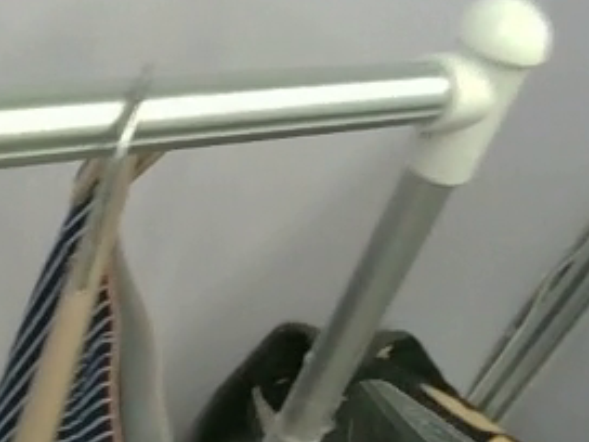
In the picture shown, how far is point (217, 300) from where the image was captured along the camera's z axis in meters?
0.711

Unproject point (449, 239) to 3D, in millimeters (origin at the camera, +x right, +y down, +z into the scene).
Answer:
(129, 17, 836)

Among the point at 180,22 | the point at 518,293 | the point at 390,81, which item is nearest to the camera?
the point at 390,81

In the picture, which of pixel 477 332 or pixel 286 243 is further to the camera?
pixel 477 332

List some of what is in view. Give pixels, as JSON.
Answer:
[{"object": "hanger", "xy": [50, 388]}, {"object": "navy underwear", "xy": [87, 432]}]

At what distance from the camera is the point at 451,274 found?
88.1 cm

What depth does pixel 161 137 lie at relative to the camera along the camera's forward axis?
24.7cm

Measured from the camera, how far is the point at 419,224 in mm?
361

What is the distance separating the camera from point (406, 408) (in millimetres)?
128

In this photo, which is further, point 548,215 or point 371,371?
point 548,215

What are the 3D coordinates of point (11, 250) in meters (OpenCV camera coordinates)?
(-0.173, 0.018, 0.554)

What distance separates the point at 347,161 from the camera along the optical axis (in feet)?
2.248

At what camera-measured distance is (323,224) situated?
719 millimetres

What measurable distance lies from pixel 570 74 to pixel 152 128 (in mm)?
582

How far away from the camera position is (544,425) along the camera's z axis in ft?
3.394

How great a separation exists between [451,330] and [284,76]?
716 millimetres

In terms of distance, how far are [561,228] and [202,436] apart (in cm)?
39.6

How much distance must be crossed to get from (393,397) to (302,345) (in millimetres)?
639
